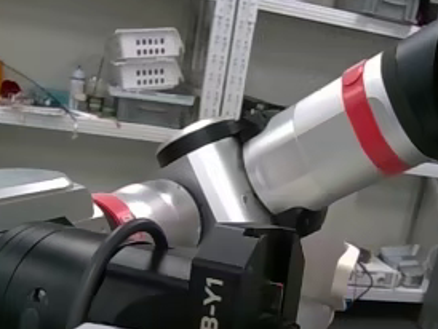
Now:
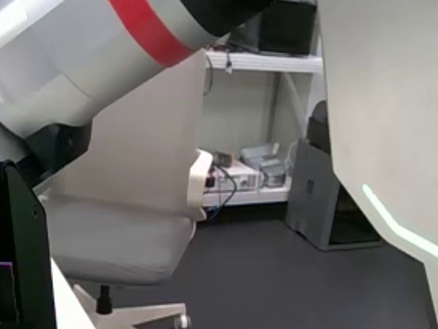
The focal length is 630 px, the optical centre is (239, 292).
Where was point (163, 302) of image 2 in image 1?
out of view
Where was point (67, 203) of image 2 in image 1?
hidden
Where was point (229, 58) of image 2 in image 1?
hidden
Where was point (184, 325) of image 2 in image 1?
out of view
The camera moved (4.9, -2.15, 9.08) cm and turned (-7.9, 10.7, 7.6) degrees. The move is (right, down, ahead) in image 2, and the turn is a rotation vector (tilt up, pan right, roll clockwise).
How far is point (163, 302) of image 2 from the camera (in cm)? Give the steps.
Match in image 1: out of view, so can't triangulate
Depth ≈ 274.9 cm
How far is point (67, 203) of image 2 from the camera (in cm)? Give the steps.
Match in image 1: hidden, so can't triangulate
Depth ≈ 195.7 cm
